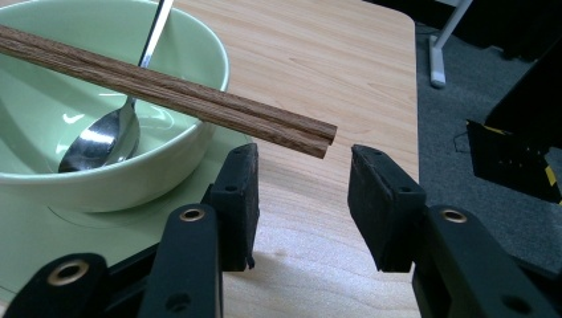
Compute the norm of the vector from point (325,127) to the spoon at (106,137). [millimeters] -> 111 mm
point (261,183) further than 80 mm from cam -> yes
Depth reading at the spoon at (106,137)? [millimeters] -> 145 mm
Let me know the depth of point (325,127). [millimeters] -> 107 mm
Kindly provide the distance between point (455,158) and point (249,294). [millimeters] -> 1218 mm
